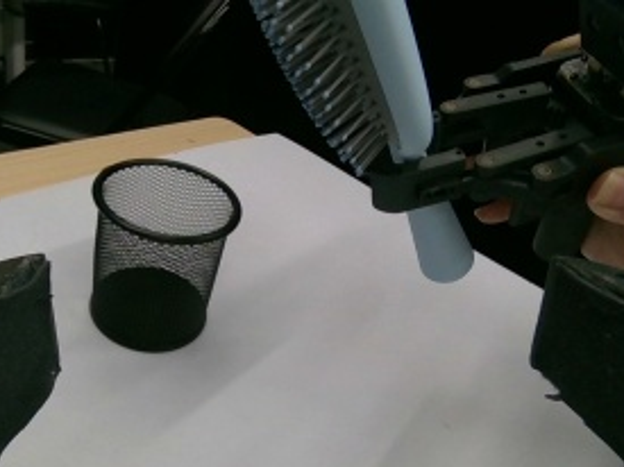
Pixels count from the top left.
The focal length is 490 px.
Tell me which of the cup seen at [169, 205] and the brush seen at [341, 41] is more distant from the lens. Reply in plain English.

Comparing how far the cup seen at [169, 205] and the brush seen at [341, 41] are from the camera, the farther is the cup.

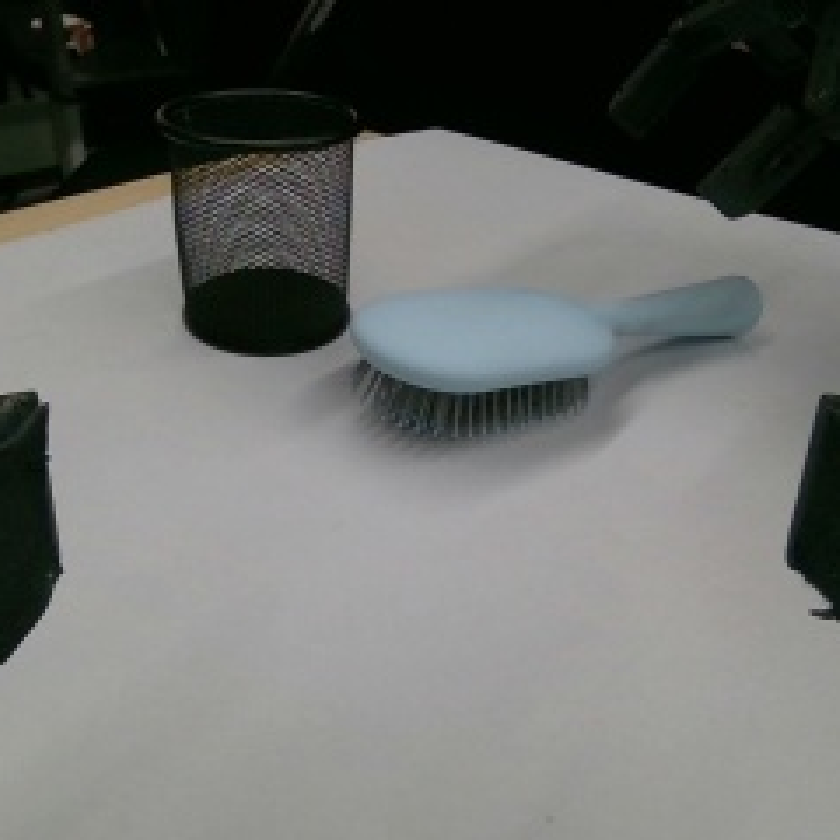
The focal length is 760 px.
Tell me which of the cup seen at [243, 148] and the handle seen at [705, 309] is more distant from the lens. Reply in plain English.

Comparing how far the cup seen at [243, 148] and the handle seen at [705, 309] are from the camera, the farther is the handle.

